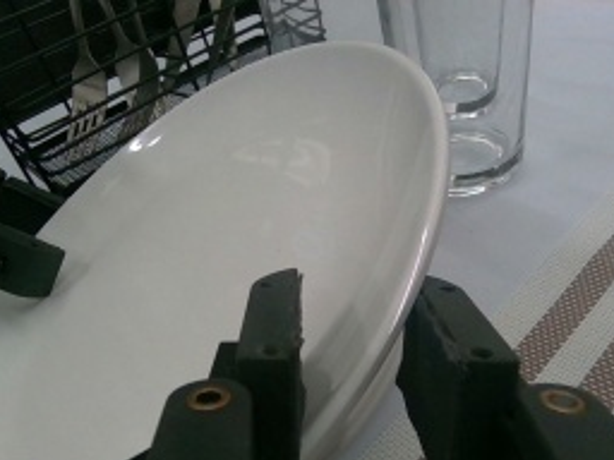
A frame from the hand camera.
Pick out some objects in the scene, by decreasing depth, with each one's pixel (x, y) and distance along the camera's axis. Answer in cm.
silver fork: [89, 89], 31.4 cm
silver fork: [125, 51], 30.5 cm
silver fork: [145, 104], 30.0 cm
clear drinking glass: [476, 53], 20.0 cm

